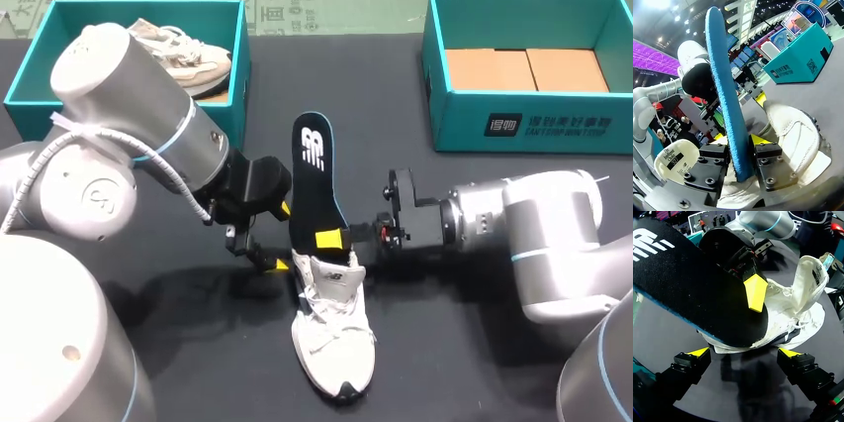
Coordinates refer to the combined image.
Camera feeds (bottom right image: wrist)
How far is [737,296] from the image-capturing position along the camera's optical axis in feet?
0.304

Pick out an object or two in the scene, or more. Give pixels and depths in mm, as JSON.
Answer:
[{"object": "insole", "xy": [677, 285], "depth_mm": 50}]

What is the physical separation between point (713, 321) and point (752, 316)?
49 millimetres

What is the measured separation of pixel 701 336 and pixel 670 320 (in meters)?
0.139

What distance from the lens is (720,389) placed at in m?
0.151

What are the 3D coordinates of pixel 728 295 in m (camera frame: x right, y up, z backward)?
(-0.010, 0.020, -0.084)

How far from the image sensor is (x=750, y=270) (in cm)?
10.3

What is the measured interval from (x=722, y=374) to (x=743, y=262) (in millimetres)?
215

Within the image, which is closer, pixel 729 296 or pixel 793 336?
pixel 729 296

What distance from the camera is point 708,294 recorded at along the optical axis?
0.070m

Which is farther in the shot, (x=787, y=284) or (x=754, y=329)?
(x=787, y=284)

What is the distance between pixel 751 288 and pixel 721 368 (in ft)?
0.549

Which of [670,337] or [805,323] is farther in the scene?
[670,337]

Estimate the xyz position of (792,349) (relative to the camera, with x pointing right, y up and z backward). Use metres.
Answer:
(0.123, -0.078, -0.178)

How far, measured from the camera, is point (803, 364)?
61 millimetres

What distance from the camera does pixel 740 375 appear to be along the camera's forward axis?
166mm

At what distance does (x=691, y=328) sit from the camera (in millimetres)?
226

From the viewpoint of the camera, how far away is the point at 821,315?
15.4cm
